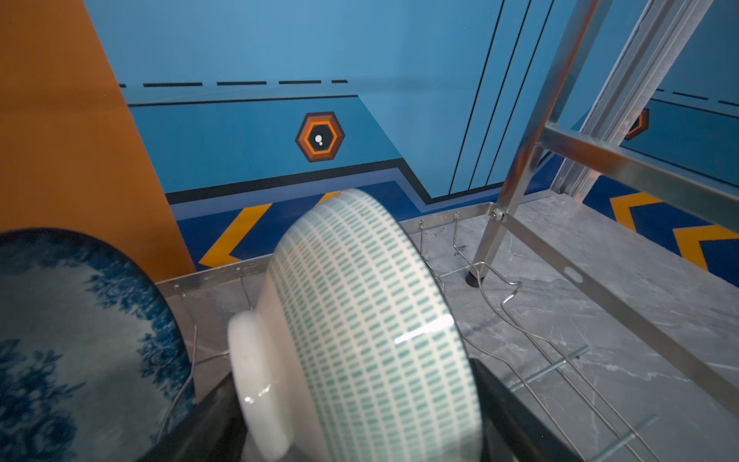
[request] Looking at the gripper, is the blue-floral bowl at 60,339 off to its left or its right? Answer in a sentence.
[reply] In this image, the blue-floral bowl at 60,339 sits on the gripper's left.
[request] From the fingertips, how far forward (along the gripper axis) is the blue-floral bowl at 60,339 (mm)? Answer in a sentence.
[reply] Looking down the gripper's axis, the fingertips are behind the blue-floral bowl at 60,339 by 15 millimetres.
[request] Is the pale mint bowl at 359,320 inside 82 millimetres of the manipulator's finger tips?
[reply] yes
